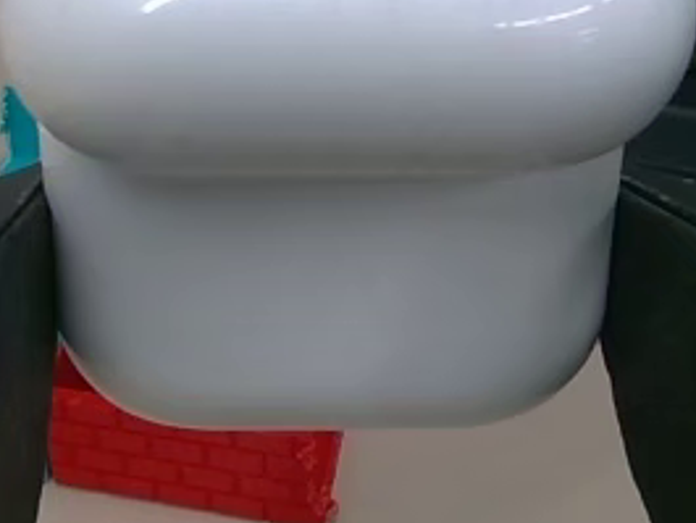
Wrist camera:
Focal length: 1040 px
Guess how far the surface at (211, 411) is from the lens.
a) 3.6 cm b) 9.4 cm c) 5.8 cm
b
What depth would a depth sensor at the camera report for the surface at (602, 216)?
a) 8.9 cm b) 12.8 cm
a
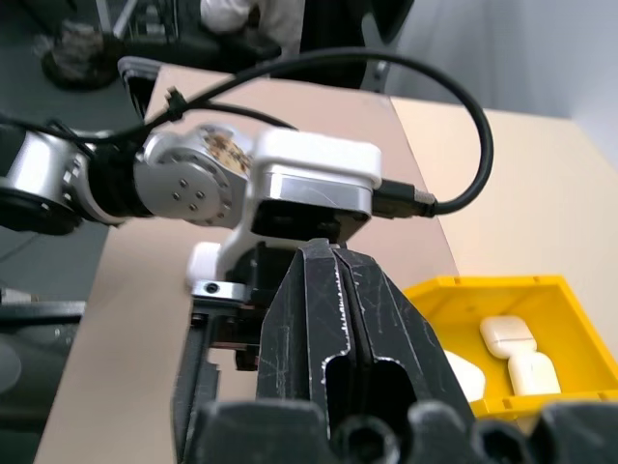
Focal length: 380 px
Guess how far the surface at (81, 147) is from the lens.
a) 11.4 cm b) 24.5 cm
b
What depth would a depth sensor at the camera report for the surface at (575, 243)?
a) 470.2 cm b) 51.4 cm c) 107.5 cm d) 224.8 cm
b
